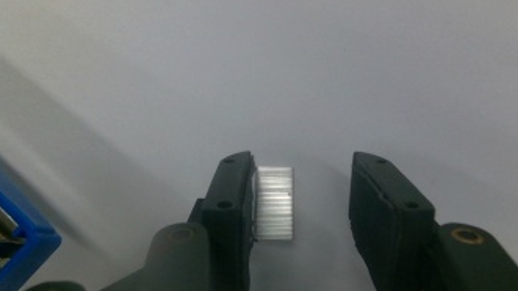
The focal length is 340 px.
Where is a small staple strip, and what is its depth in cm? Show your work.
Pixel: (274, 204)
Edge pixels: (274, 166), (274, 240)
Size in the image = 240 − 166 = 74 px
True size ≈ 2.5 cm
Depth = focal length × true size / size in the image = 340 × 2.5 / 74 = 11.5 cm
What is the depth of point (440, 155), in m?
0.12
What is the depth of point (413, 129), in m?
0.12
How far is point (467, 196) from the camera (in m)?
0.12
